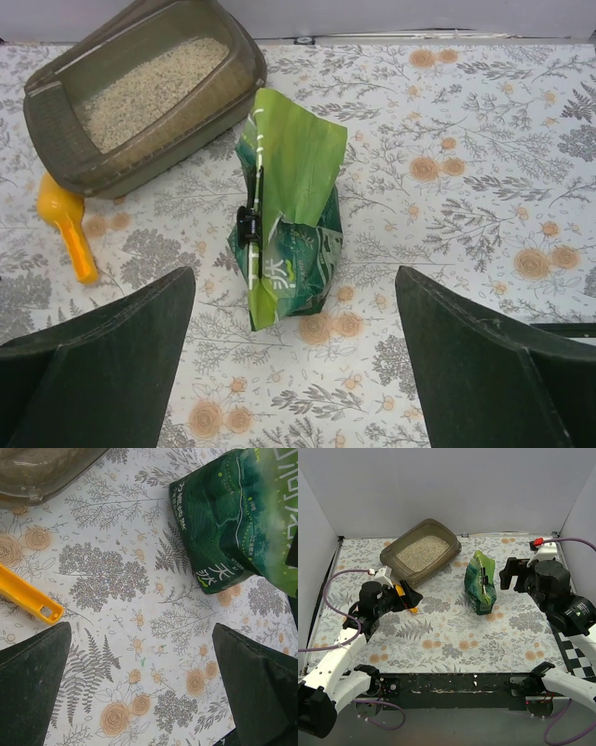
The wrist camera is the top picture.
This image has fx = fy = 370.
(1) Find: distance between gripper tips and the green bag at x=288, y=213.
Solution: That's about 22.2 cm.
